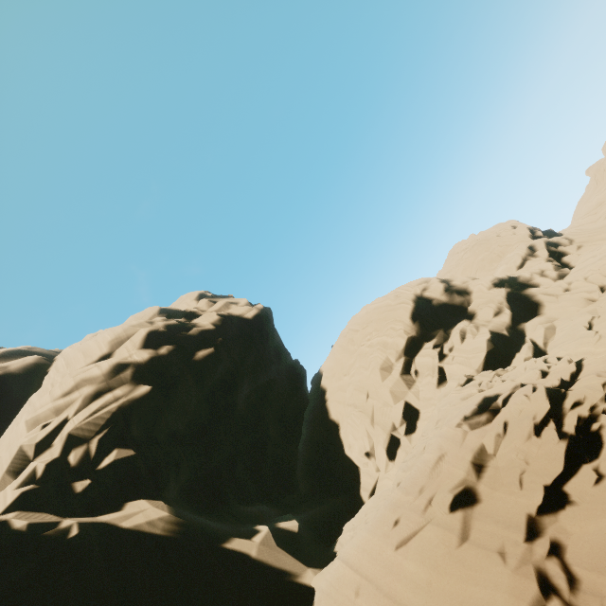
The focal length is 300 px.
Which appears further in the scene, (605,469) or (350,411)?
(350,411)

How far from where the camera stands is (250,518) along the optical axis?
17.1 metres

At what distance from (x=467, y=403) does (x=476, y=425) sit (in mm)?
1419

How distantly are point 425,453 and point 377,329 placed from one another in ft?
39.7

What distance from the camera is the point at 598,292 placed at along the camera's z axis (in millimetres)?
22500

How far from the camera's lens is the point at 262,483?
22344 millimetres

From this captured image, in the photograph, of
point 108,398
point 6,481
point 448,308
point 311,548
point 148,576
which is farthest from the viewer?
point 448,308

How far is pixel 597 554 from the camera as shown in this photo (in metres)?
7.53

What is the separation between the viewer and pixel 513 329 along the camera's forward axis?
21.7 meters

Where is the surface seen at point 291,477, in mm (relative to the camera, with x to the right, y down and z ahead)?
(-912, 13468, 23359)

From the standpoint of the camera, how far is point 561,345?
56.4 ft

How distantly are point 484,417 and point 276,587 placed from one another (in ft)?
37.3

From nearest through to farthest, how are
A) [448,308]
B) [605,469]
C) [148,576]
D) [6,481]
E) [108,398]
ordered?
[605,469]
[148,576]
[6,481]
[108,398]
[448,308]

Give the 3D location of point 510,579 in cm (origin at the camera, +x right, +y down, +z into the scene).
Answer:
(507, 674, 739)

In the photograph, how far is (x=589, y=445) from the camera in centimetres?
1020

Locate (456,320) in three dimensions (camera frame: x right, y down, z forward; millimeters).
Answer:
(11664, 1328, 22969)

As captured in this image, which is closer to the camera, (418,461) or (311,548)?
(418,461)

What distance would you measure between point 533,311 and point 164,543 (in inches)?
1120

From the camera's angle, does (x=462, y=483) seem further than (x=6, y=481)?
No

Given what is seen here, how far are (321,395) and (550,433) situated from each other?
17.5m

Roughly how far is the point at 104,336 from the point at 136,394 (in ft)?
36.0

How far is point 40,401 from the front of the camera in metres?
21.6

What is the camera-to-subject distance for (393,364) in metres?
20.0
